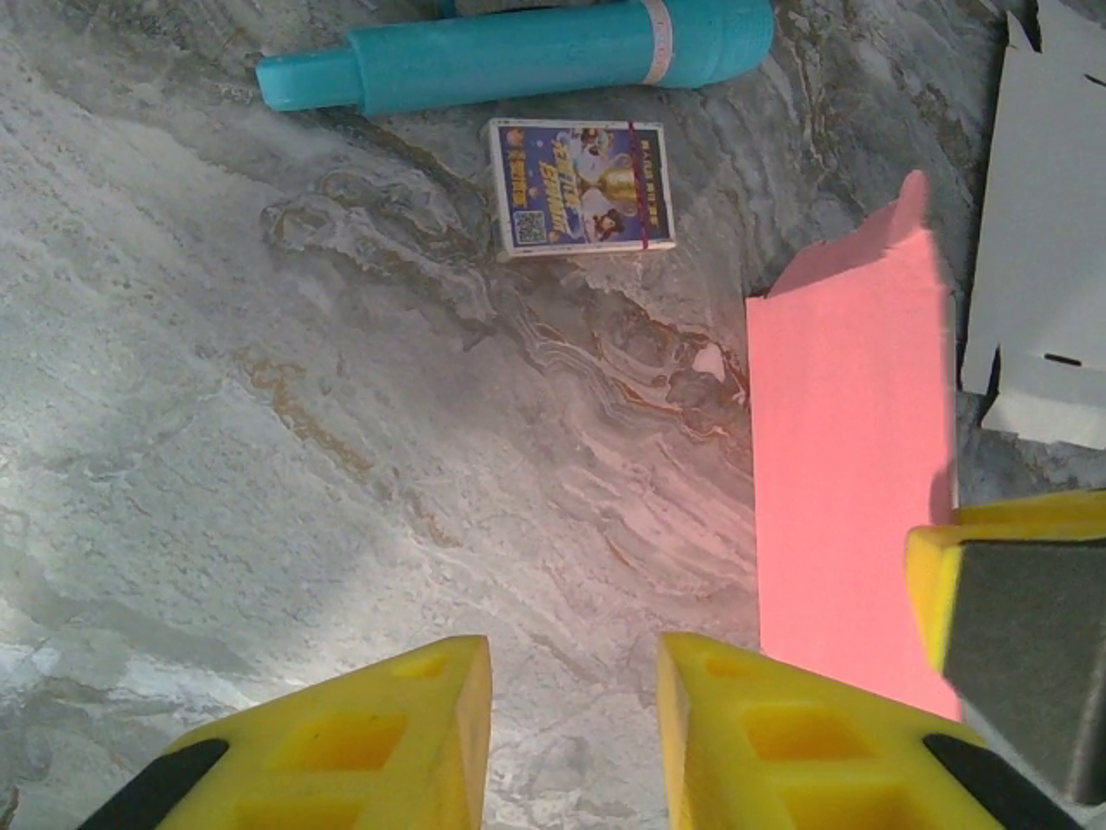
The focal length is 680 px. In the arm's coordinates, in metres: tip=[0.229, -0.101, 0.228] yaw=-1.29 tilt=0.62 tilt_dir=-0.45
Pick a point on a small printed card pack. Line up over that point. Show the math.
Small printed card pack: pixel (578, 182)
Where the gripper would land: (352, 500)
Gap right in the picture ≈ 0.095 m
Gap up in the picture ≈ 0.143 m
Picture right, in the arm's axes = (cos(yaw), sin(yaw)) = (cos(-1.29), sin(-1.29)) = (0.277, -0.961)
Picture up, in the arm's axes = (-sin(yaw), cos(yaw)) = (0.961, 0.277)
Move = gap right × picture right + gap up × picture up = 0.095 × (0.277, -0.961) + 0.143 × (0.961, 0.277) = (0.164, -0.052) m
Goal = tip + move = (0.229, -0.101) + (0.164, -0.052) = (0.393, -0.153) m
Length of the move = √(0.164² + (-0.052)²) = 0.172 m
Lined up to begin with (within 0.02 m)? 0.172 ≥ 0.02, so no
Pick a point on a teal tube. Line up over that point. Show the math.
Teal tube: pixel (521, 52)
Where the gripper would land: (352, 500)
Gap right in the picture ≈ 0.061 m
Gap up in the picture ≈ 0.187 m
Picture right, in the arm's axes = (cos(yaw), sin(yaw)) = (cos(-1.29), sin(-1.29)) = (0.277, -0.961)
Picture up, in the arm's axes = (-sin(yaw), cos(yaw)) = (0.961, 0.277)
Move = gap right × picture right + gap up × picture up = 0.061 × (0.277, -0.961) + 0.187 × (0.961, 0.277) = (0.197, -0.007) m
Goal = tip + move = (0.229, -0.101) + (0.197, -0.007) = (0.426, -0.108) m
Length of the move = √(0.197² + (-0.007)²) = 0.197 m
Lined up to begin with (within 0.02 m)? 0.197 ≥ 0.02, so no
